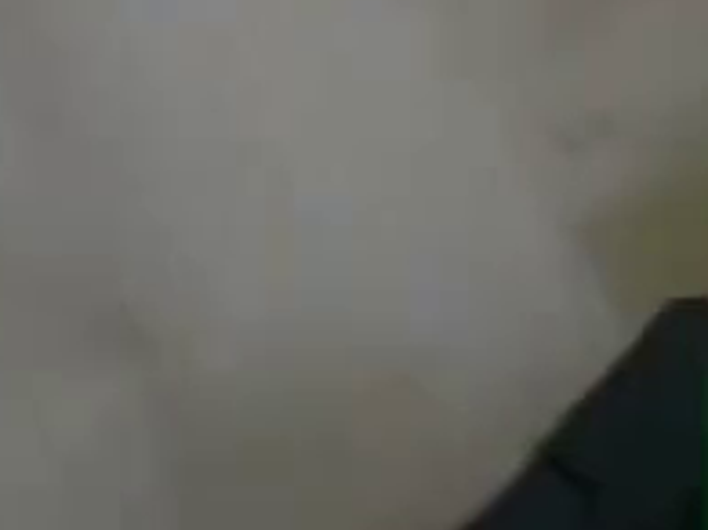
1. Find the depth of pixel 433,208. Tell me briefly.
13.0 cm or so.
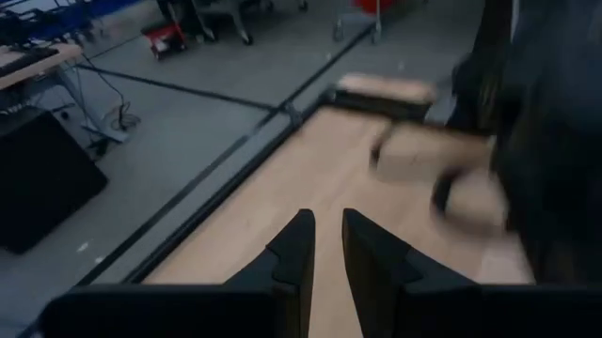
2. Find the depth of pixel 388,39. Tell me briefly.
292.2 cm or so.
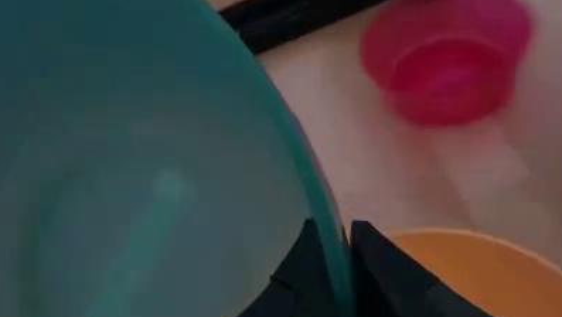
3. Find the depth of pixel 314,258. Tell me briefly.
8.2 cm or so.
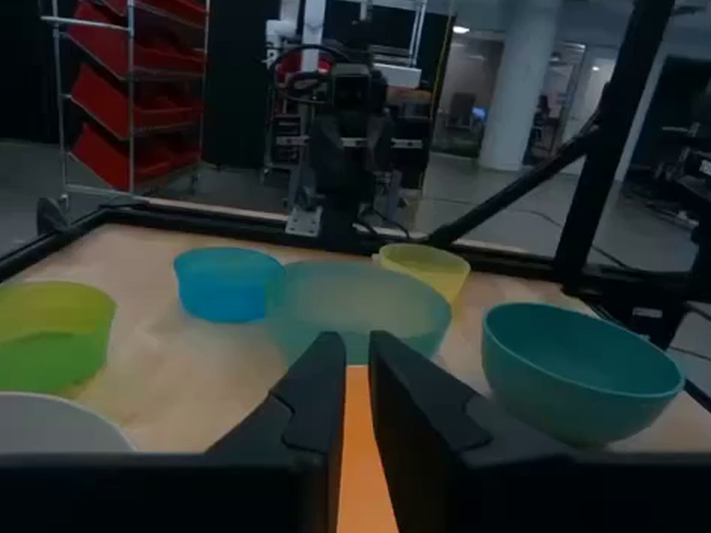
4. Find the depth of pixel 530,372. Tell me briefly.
37.8 cm or so.
